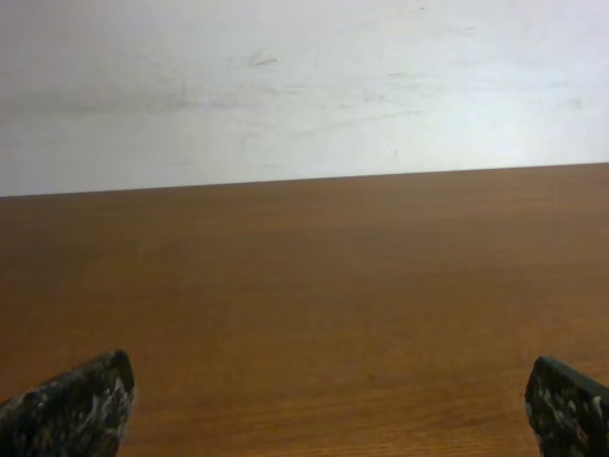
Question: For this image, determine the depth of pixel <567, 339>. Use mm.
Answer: Approximately 312 mm

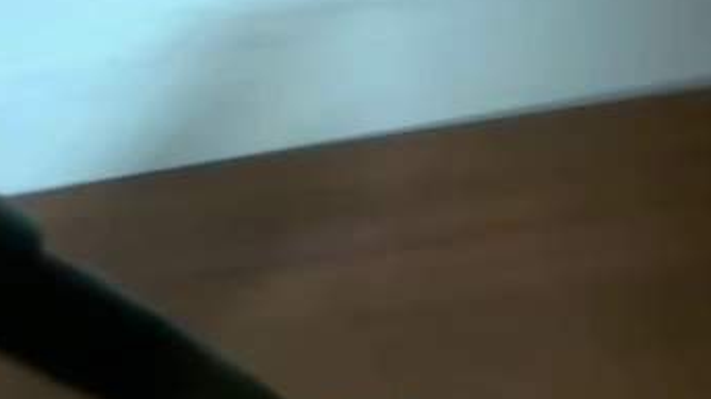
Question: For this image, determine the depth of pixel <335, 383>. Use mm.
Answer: Approximately 443 mm

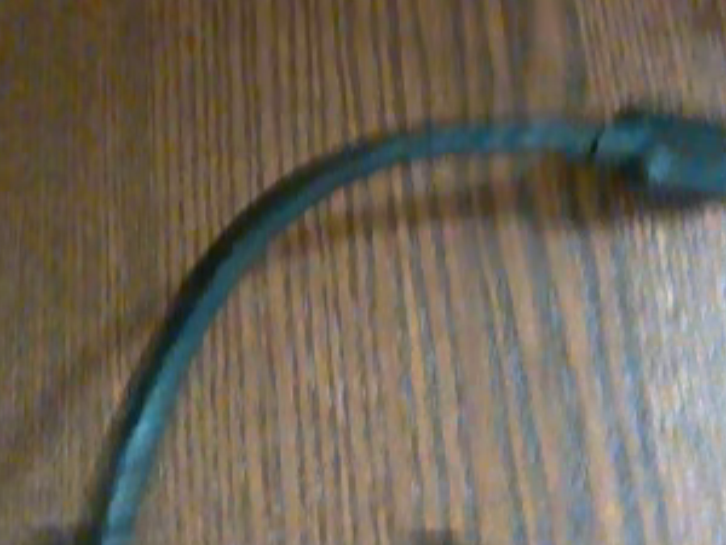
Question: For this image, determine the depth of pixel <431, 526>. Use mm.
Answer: Approximately 141 mm

